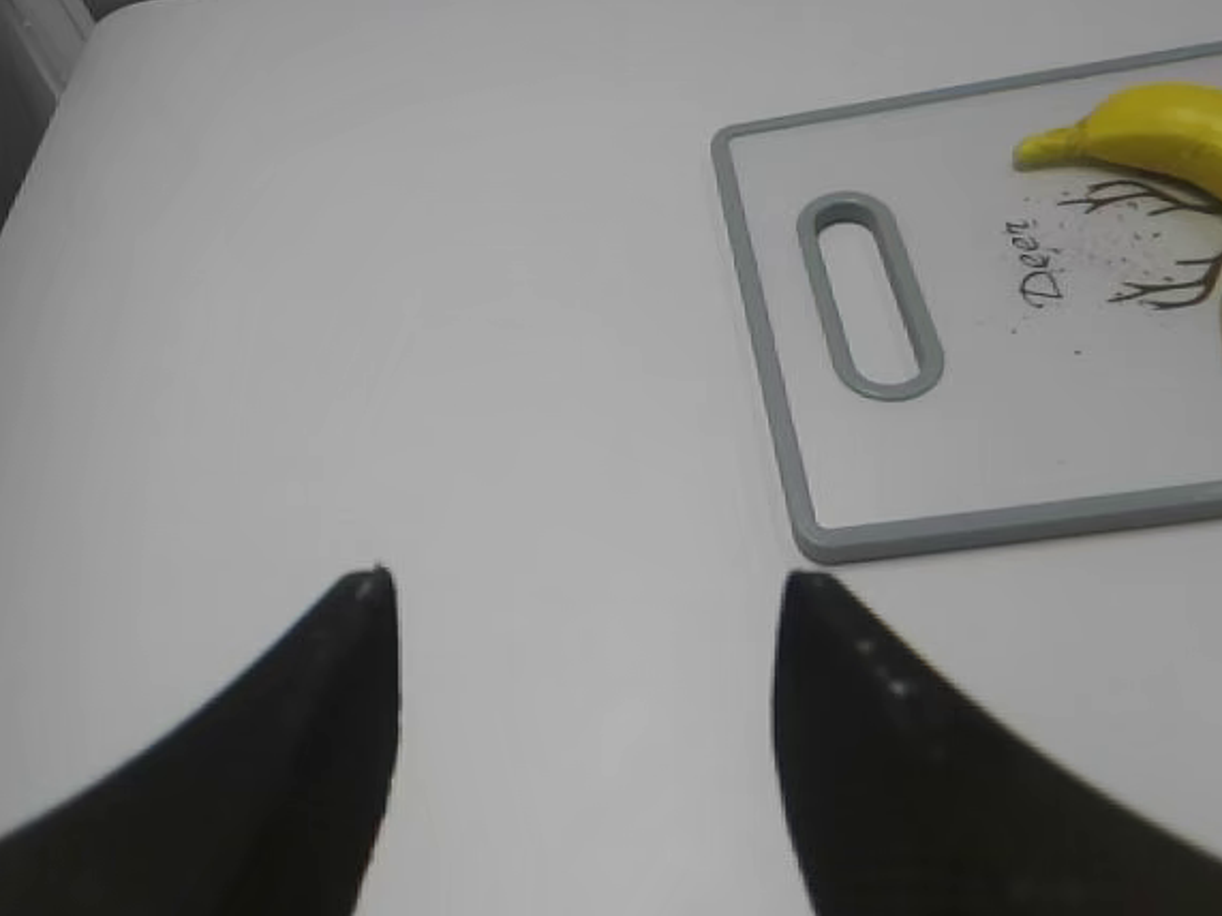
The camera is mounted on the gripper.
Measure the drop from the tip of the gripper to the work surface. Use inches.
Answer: 8.6
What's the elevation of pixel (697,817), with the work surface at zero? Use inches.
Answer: 0.0
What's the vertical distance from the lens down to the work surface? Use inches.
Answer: 13.0
